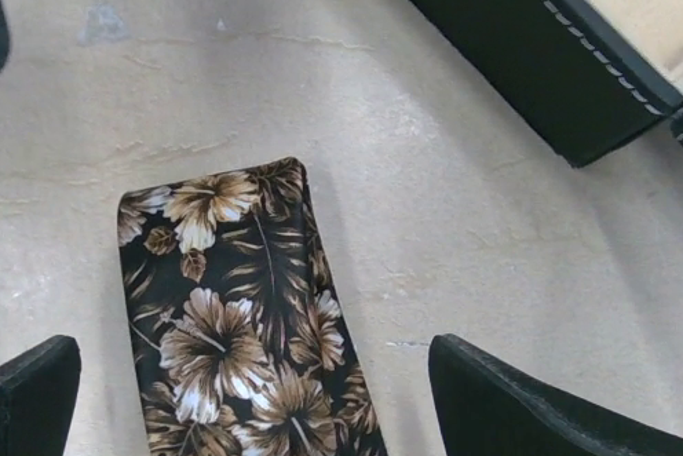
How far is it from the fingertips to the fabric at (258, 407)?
15 mm
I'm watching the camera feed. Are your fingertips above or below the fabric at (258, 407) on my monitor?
above
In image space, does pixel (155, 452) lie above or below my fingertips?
below
